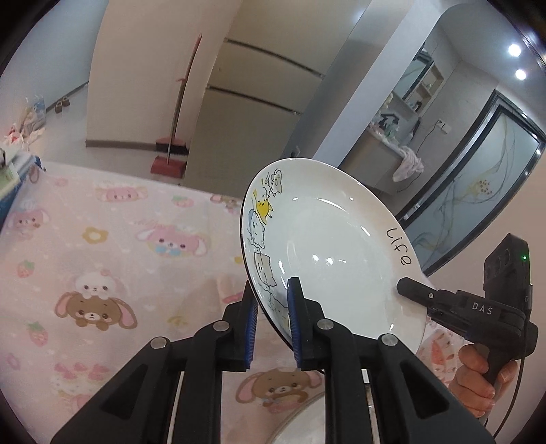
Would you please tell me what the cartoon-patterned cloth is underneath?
The white plates
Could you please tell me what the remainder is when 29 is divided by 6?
The remainder is 5.
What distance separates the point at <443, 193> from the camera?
~155.7 centimetres
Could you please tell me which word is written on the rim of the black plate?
The plate is white; it says "Life".
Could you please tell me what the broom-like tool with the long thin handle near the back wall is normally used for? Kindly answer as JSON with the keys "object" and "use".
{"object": "broom", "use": "sweeping floors"}
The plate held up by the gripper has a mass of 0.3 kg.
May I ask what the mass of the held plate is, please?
The held plate has a mass of 0.3 kg.
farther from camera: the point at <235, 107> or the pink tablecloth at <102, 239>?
The point at <235, 107>
